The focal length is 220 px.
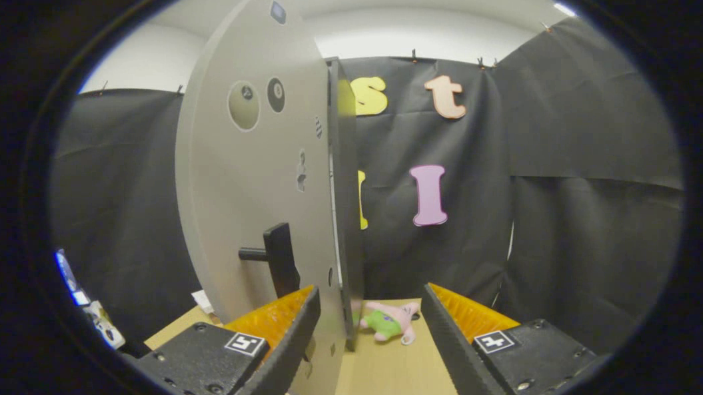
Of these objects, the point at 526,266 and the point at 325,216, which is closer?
the point at 325,216

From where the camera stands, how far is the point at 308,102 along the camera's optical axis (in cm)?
32.4

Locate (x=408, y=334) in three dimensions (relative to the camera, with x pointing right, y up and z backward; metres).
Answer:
(0.193, -0.550, -0.582)

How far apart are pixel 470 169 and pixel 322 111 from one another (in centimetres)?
77.4

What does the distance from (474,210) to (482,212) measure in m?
0.042

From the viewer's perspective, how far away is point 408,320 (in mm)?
627

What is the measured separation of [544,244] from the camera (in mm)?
574

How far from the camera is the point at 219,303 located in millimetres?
119

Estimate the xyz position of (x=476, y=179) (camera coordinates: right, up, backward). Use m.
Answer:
(0.573, 0.101, -0.866)

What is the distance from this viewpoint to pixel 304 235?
304mm

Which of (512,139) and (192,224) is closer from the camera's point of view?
(192,224)

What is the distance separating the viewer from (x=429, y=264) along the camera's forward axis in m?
0.955

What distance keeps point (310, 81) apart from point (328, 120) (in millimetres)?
123

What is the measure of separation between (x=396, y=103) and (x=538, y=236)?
37.40 inches

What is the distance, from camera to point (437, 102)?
2.878 ft

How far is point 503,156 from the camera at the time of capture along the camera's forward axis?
31.55 inches

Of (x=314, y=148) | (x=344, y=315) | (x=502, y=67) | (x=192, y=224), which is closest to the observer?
(x=192, y=224)

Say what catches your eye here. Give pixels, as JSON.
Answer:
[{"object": "dark lever handle", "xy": [279, 260]}]
